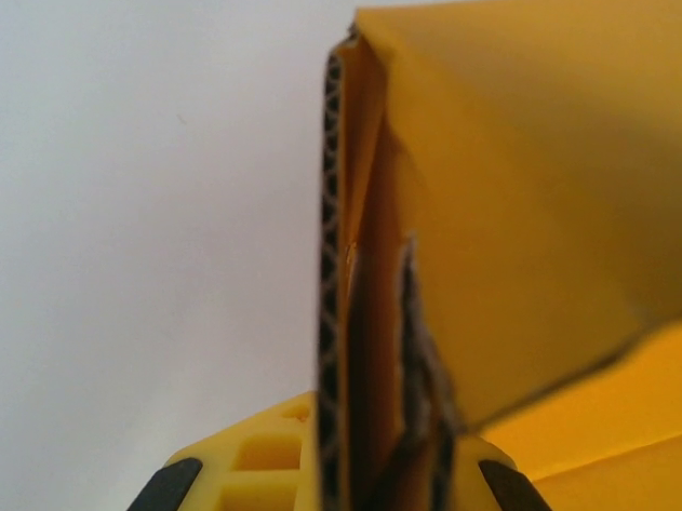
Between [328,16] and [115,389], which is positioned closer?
[328,16]

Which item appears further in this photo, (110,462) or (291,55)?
(110,462)

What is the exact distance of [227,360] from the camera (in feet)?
0.71

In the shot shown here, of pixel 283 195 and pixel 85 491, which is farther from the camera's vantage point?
pixel 85 491

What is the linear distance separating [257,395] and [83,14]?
221mm

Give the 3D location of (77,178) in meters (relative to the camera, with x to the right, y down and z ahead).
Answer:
(-0.143, -0.042, 0.227)

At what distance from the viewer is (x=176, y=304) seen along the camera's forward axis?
0.721 feet

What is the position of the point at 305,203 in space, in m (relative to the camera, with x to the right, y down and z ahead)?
(-0.017, -0.025, 0.206)

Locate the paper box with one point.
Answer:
(515, 213)

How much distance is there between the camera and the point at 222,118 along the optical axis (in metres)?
0.21

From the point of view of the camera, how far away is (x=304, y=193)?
206mm

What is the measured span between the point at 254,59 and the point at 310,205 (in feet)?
0.26

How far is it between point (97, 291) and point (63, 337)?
1.37 inches

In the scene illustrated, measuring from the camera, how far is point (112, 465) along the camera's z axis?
0.23 meters

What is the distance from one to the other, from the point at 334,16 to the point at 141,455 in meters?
0.25

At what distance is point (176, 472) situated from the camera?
63mm

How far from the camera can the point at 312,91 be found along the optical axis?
0.20m

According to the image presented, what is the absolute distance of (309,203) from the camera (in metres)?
0.21
